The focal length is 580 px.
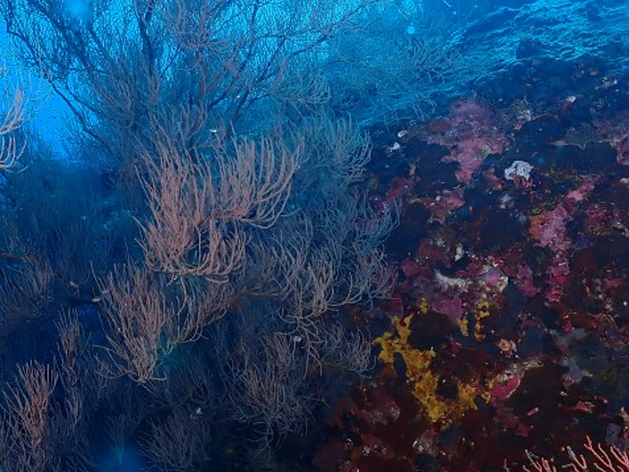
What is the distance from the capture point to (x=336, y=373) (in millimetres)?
5382

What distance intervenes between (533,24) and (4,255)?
25.4ft

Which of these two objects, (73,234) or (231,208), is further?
(73,234)

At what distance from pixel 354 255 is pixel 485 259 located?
3.80 ft

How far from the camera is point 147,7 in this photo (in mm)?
7146

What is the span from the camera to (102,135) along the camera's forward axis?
7.10m

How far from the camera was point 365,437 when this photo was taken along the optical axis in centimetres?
501

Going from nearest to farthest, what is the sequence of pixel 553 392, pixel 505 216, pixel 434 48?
pixel 553 392 → pixel 505 216 → pixel 434 48

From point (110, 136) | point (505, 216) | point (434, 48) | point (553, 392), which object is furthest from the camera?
point (434, 48)

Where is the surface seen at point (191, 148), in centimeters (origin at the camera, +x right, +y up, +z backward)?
(-136, 97, -618)

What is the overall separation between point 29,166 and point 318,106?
361 cm

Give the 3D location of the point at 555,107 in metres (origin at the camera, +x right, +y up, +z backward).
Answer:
(2.46, 1.37, -6.37)

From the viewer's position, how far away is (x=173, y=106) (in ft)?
21.3

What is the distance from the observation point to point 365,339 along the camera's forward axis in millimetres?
5355

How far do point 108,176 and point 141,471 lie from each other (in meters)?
3.36

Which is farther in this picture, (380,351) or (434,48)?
(434,48)

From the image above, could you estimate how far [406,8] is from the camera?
12.0 metres

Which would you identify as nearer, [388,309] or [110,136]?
[388,309]

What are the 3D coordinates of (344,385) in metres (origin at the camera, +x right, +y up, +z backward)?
(0.22, -1.26, -5.28)

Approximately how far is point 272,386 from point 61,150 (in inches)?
288

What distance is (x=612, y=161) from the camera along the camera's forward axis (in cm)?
559

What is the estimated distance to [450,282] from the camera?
17.4ft

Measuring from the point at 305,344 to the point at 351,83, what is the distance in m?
4.25
